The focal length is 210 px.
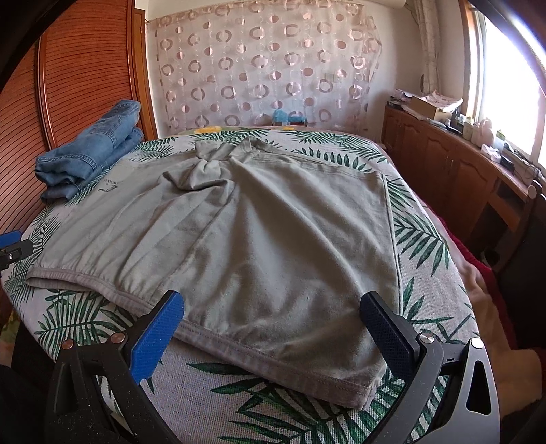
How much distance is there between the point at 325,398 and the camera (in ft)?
0.224

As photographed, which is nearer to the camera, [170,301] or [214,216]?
[170,301]

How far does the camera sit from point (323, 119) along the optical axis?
1.993 meters

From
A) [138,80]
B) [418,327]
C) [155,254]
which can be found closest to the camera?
[418,327]

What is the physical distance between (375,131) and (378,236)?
2474mm

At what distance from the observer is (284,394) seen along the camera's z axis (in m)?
0.074

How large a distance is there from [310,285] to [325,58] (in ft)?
7.776

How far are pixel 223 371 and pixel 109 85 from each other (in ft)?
4.672

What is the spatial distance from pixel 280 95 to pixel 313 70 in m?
0.440

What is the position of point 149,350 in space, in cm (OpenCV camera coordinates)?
(-4.4, 4.1, 6.7)

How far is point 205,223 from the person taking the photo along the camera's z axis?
0.144 metres

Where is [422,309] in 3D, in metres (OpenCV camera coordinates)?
(0.080, 0.036, 0.090)

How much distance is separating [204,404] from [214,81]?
2.461 metres

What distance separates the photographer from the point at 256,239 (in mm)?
129

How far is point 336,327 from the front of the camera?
0.088 m

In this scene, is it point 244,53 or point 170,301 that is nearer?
point 170,301

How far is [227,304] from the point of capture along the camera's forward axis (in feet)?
0.327

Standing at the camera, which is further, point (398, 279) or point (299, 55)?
point (299, 55)

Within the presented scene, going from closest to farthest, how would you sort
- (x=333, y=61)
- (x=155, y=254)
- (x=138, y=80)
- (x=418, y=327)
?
(x=418, y=327)
(x=155, y=254)
(x=138, y=80)
(x=333, y=61)

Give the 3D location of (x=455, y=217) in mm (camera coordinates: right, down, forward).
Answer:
(1199, -145, 1031)

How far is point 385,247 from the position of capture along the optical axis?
0.389 ft

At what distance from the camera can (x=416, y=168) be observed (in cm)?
143.1

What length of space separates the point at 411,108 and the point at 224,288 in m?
2.208
